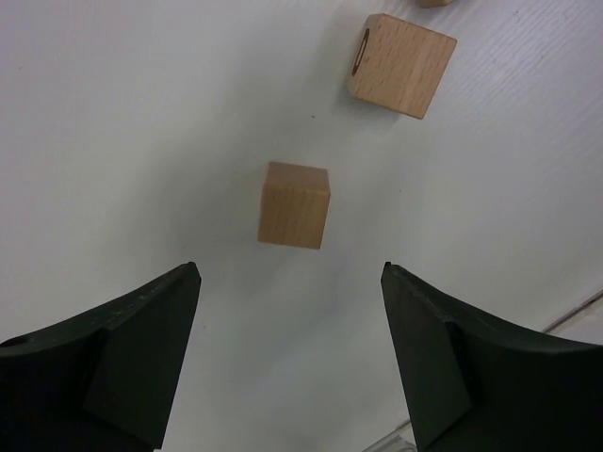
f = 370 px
Looking at the small light-tan plain wooden cube located at <294, 204>, how wide is it? Measure in metres. A rough figure will do. Just the number.
0.03

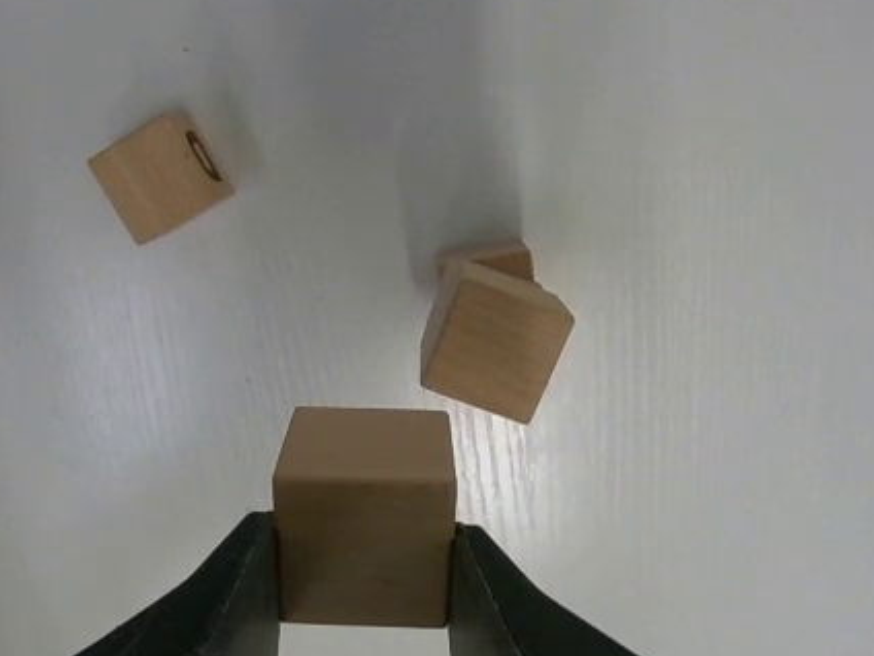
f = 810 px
Looking at the plain tan wooden cube located at <361, 477>, how wide is it? Measure in metres. A rough figure will do. Just the number.
0.03

